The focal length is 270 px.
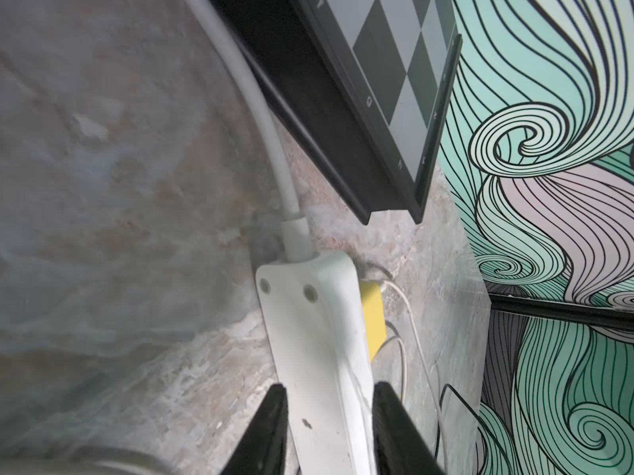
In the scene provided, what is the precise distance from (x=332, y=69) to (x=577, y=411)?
764 mm

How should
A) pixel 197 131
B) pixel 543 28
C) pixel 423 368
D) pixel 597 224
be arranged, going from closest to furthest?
1. pixel 197 131
2. pixel 543 28
3. pixel 423 368
4. pixel 597 224

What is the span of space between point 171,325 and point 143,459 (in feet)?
0.145

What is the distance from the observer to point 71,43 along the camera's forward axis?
3.24 inches

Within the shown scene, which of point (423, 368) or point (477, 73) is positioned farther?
point (423, 368)

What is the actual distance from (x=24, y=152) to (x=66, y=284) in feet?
0.117

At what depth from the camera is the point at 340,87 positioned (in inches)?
4.54

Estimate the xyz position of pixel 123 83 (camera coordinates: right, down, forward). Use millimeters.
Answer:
(-64, -48, 92)

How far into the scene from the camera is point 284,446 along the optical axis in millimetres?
86

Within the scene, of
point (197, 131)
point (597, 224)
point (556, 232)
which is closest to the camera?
point (197, 131)

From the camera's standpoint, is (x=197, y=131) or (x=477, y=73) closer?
(x=197, y=131)

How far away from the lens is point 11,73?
0.243ft

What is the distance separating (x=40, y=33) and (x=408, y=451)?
142 mm

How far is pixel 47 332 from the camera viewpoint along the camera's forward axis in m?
0.079

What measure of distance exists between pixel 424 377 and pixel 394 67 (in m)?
0.296

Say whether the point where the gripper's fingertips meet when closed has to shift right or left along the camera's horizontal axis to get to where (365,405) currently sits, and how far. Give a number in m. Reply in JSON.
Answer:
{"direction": "right", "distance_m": 0.018}

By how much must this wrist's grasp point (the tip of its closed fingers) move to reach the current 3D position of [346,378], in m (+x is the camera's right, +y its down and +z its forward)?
(0.008, 0.003, 0.015)

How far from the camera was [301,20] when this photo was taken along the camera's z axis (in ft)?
0.324

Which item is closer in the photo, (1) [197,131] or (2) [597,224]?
(1) [197,131]

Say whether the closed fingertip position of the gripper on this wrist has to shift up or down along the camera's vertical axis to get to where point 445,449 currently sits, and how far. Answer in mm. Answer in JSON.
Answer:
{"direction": "down", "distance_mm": 226}

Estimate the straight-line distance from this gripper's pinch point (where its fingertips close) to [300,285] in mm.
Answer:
37

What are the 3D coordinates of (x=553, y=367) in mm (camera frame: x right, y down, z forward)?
(521, 269, 558)

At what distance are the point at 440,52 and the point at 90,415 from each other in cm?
26.9

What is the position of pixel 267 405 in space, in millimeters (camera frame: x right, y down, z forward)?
(-15, 48, 81)

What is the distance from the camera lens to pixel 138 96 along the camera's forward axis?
95 millimetres

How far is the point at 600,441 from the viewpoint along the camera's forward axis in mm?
474

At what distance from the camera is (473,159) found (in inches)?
13.79
